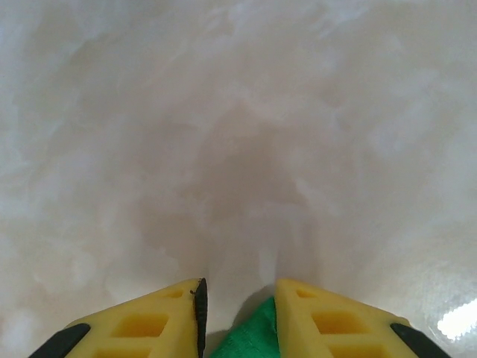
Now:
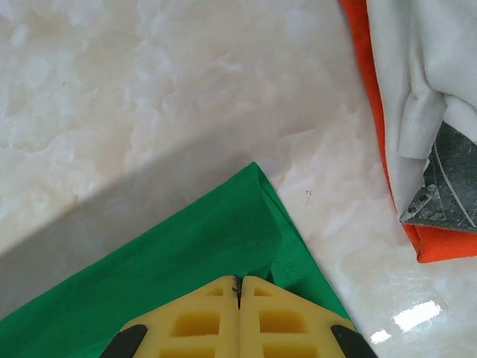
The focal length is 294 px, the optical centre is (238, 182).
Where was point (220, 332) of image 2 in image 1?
on the gripper
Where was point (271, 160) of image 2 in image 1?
out of view
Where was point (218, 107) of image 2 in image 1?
out of view
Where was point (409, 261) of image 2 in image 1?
out of view
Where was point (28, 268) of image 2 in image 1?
out of view
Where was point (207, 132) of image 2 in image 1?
out of view
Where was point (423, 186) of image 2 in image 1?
out of view
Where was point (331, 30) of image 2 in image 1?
out of view
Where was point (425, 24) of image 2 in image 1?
out of view
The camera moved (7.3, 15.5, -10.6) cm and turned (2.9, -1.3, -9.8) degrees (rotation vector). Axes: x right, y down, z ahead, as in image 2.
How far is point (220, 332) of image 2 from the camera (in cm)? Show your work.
In image 1: it moves with the camera, so can't triangulate
Depth by eye ≈ 6.1 cm
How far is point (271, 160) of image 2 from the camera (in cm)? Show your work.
In image 1: out of view, so can't triangulate
Depth by eye ≈ 18.6 cm
